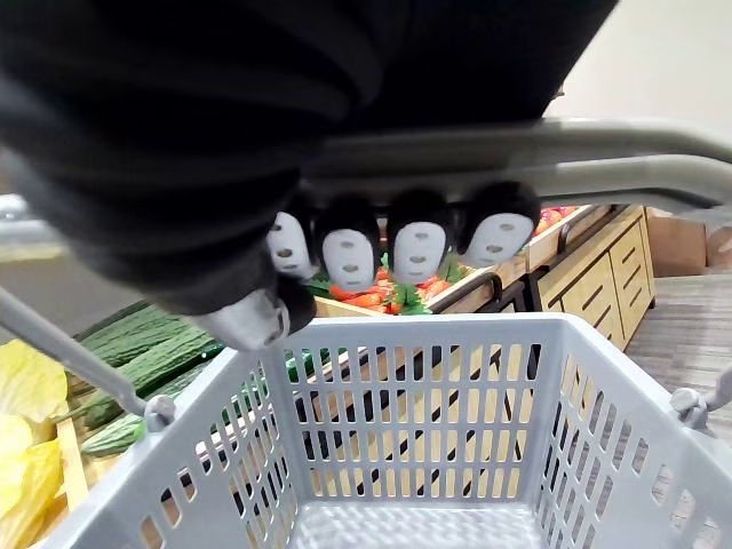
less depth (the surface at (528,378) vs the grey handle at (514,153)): the grey handle at (514,153)
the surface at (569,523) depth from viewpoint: 23.3 cm
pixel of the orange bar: no orange bar in view
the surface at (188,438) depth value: 17.6 cm
